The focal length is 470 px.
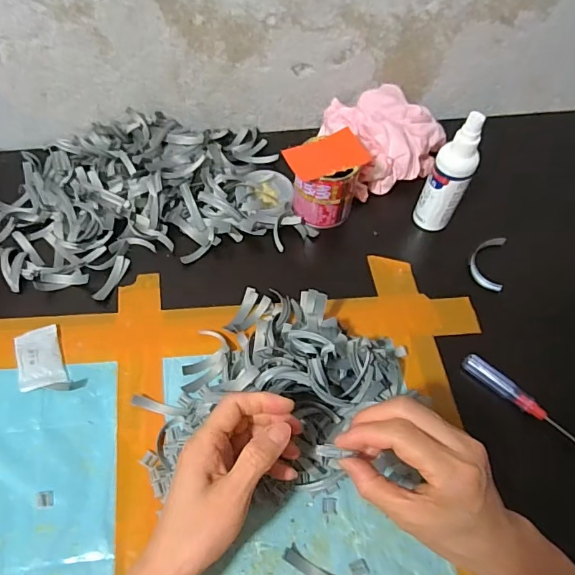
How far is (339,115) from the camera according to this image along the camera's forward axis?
1.849 ft

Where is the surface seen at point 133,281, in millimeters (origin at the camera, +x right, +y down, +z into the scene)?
(-164, -3, 484)

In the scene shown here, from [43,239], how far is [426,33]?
47.7cm

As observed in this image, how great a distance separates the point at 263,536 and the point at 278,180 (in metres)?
0.382

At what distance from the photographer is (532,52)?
2.008 feet

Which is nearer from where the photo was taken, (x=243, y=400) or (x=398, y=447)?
(x=398, y=447)

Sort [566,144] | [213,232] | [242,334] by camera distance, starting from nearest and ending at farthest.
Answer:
1. [242,334]
2. [213,232]
3. [566,144]

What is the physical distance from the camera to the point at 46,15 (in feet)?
1.595

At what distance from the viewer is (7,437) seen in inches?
14.88

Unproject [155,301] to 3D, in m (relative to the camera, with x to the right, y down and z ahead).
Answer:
(-0.137, 0.018, 0.471)

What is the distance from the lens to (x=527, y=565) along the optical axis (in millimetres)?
287

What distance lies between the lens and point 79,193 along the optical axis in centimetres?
52.7

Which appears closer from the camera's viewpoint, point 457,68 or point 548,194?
point 457,68

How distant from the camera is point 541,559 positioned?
29.3 cm

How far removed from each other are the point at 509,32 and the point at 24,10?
51.6 cm

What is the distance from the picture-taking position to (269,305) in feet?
1.527

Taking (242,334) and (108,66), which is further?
(108,66)

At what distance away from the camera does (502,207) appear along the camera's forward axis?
74.0 cm

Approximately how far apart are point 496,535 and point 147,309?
352mm

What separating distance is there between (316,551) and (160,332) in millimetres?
243

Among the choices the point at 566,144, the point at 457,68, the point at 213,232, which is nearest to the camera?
the point at 213,232

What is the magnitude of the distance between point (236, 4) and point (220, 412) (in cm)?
41.7

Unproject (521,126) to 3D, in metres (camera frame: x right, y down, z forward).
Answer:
(0.322, -0.215, 0.714)
